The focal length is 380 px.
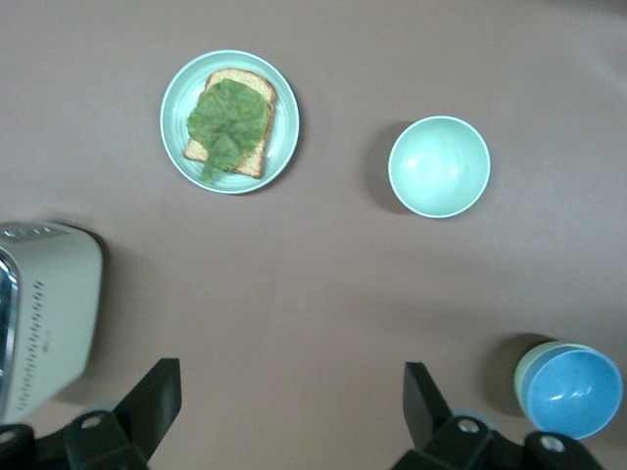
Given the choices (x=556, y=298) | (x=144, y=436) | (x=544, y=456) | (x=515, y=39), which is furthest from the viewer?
(x=556, y=298)

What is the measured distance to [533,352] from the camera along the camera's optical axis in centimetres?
55.2

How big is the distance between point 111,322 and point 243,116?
1.272 feet

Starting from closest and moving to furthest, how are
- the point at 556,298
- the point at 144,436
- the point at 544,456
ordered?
1. the point at 544,456
2. the point at 144,436
3. the point at 556,298

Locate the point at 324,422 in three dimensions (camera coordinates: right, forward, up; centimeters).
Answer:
(1.3, 60.8, -29.5)

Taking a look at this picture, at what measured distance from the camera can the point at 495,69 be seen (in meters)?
0.537

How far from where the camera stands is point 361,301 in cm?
58.3

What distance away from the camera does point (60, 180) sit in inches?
22.80

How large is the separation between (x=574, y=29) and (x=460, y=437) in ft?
2.092

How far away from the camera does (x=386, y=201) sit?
0.565m

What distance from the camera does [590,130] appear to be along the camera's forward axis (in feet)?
1.778

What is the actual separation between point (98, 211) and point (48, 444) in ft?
1.826

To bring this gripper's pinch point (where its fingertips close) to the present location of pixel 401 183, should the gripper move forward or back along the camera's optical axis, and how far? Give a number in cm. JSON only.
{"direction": "forward", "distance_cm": 37.0}

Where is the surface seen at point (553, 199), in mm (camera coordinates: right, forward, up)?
(348, 555, 59)

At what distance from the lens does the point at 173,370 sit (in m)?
0.146

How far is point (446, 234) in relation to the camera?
22.33 inches

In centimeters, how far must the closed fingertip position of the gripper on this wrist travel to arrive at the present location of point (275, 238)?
42.1

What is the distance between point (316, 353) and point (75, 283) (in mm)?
359

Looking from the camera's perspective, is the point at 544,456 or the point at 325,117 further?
the point at 325,117

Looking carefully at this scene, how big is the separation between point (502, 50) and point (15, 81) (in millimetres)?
715

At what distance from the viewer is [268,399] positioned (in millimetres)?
607

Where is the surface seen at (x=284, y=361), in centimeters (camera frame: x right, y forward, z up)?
(-5.0, 59.9, -19.4)

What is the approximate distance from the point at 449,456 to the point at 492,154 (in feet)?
1.780

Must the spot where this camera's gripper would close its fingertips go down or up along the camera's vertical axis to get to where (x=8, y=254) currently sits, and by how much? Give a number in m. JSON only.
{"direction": "up", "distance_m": 0.046}

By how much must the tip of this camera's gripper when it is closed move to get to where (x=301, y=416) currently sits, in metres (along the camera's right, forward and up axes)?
(-0.014, 0.444, -0.223)

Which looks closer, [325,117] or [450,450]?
[450,450]

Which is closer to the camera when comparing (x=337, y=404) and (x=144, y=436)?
(x=144, y=436)
